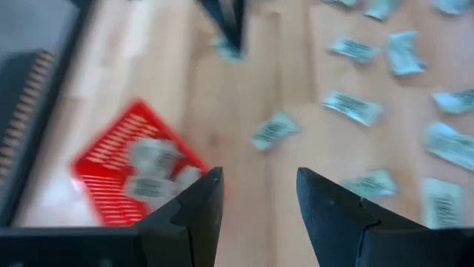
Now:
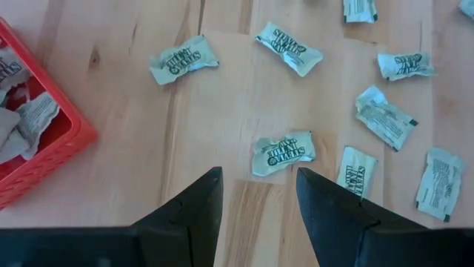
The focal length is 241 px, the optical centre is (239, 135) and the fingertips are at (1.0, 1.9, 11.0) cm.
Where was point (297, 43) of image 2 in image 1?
[358, 101]
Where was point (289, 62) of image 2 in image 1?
[355, 117]
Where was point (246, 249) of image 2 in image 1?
out of view
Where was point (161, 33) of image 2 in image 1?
[254, 114]
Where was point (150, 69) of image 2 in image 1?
[251, 141]
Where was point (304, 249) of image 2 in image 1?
out of view
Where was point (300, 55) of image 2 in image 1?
[363, 110]
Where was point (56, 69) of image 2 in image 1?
[192, 151]
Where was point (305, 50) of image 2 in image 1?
[366, 106]
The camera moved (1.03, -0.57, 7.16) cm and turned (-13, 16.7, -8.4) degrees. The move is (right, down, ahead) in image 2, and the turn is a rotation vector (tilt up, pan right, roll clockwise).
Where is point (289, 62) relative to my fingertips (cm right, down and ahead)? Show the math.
In image 1: (355, 117)
Lens distortion: small
With the camera's turn undone = (355, 117) rotated by (13, -16.7, 8.4) degrees = (285, 76)
Parallax in y = 76 - 62 = 14 px
Pixels from centre = 76 - 135 = -59 px
Depth = (focal length * move down - pixels from centre * move ahead) / parallax = (241 * (-0.57) - (-59) * 7.16) / 14 = (-137.37 - (-422.44)) / 14 = 285.07 / 14 = 20.4 cm
Right of the camera = (x - centre x) * depth / focal length = (289 - 239) * 20.4 / 241 = 4.2 cm
Down from the camera = (y - centre y) * depth / focal length = (62 - 135) * 20.4 / 241 = -6.2 cm
Offset = (right, down, depth) - fingertips = (4.2, -6.2, 20.4) - (1.0, 1.9, 11.0) = (3.2, -8.1, 9.4) cm
Is that point where the fingertips would close? no
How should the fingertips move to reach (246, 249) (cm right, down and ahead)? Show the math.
In image 1: out of view, so can't triangulate
Estimated depth ≈ 18.8 cm
Right of the camera = (x - centre x) * depth / focal length = (246 - 239) * 18.8 / 241 = 0.5 cm
Down from the camera = (y - centre y) * depth / focal length = (249 - 135) * 18.8 / 241 = 8.9 cm
Offset = (right, down, depth) - fingertips = (0.5, 8.9, 18.8) - (1.0, 1.9, 11.0) = (-0.5, 7.0, 7.8) cm
Is that point where the fingertips would close? no
